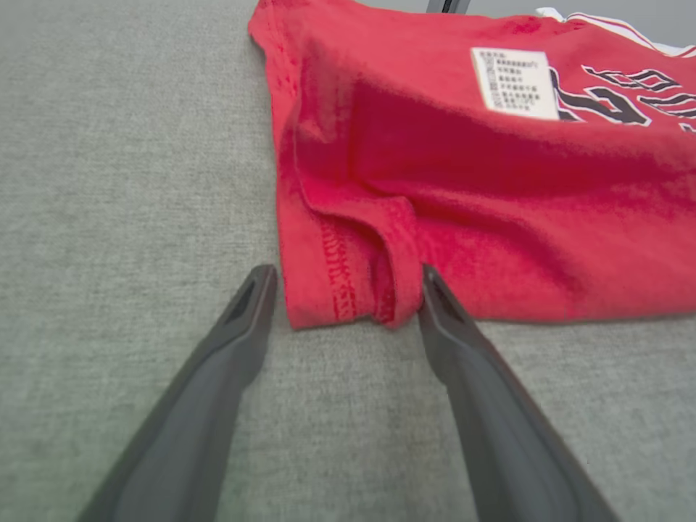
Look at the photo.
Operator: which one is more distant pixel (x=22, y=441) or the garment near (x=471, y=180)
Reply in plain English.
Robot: Between pixel (x=22, y=441) and the garment near (x=471, y=180), the object deeper in the scene is the garment near (x=471, y=180).
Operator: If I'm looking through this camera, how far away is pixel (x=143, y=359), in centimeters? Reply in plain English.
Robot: Pixel (x=143, y=359) sits 8.9 cm from the camera.
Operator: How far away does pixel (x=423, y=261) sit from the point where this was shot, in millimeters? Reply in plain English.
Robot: From the viewpoint of this photo, pixel (x=423, y=261) is 111 mm away.
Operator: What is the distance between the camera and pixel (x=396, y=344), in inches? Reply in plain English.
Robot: The camera sees pixel (x=396, y=344) at a depth of 4.0 in.
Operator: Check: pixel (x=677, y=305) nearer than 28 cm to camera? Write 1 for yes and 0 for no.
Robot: 1
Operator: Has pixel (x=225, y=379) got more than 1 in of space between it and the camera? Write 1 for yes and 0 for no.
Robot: 1
